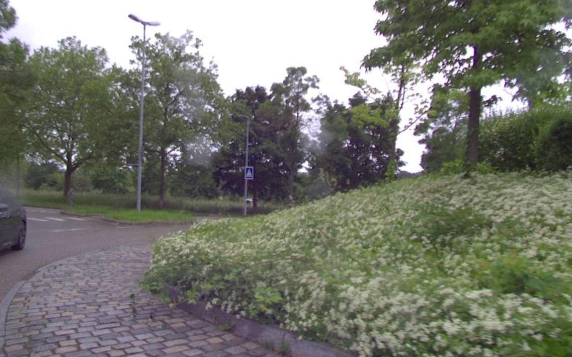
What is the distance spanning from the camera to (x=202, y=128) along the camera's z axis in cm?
3377

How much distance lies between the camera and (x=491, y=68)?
6197 mm

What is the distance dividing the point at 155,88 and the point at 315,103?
41.2 ft

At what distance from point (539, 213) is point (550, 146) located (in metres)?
4.50

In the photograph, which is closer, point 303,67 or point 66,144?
point 303,67

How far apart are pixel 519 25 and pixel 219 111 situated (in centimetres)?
3266

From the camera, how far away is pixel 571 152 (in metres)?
8.43

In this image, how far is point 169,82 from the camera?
104ft

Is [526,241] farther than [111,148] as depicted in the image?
No

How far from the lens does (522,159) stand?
11800mm

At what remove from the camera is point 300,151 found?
29.3 meters

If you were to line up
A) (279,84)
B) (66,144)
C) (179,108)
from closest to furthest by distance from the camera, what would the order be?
1. (279,84)
2. (179,108)
3. (66,144)

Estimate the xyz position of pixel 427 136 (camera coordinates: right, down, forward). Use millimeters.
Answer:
(8254, -2460, 30079)

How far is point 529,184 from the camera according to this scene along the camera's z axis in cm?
737

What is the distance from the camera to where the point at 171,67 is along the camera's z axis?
31.4 meters

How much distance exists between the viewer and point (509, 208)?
19.7 feet

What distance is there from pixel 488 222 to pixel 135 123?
27.8 meters

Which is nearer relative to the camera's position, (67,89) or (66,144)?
(67,89)

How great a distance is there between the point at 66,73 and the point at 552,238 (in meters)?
43.1

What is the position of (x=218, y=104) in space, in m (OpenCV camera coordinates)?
(-5.09, -5.37, 36.43)

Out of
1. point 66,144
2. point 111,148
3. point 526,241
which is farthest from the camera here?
point 66,144

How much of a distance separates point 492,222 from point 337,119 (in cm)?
2748

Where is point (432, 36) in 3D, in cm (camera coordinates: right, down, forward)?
(210, -201, 735)
